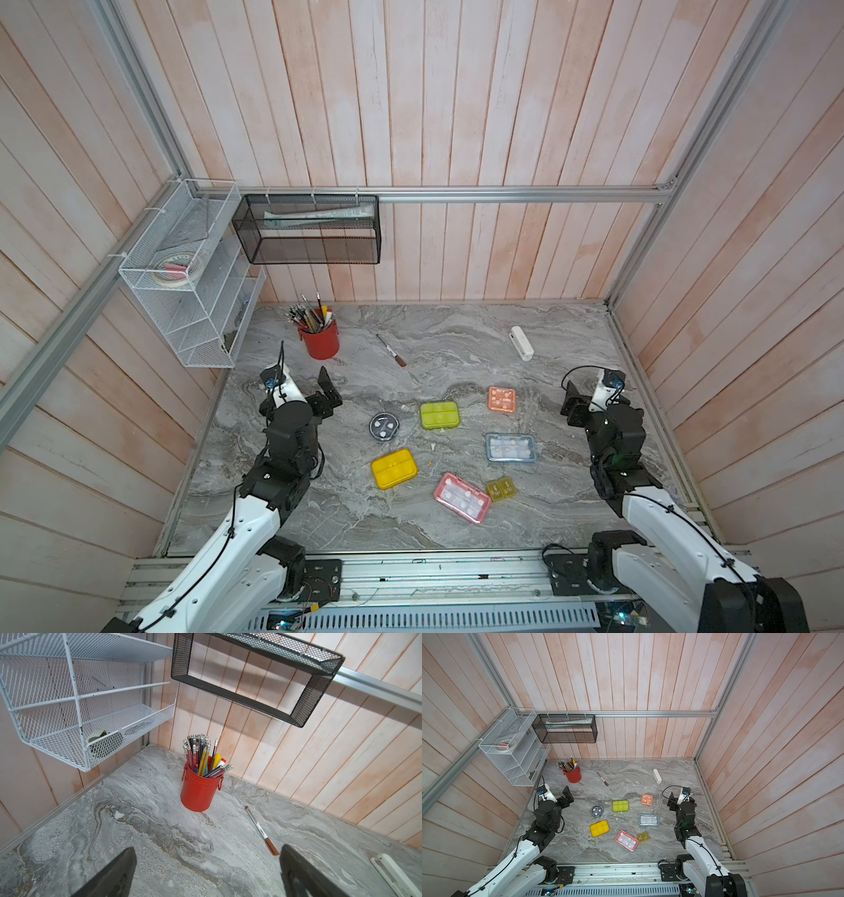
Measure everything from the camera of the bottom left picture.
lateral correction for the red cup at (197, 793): left
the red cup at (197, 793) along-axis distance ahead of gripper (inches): 9.2
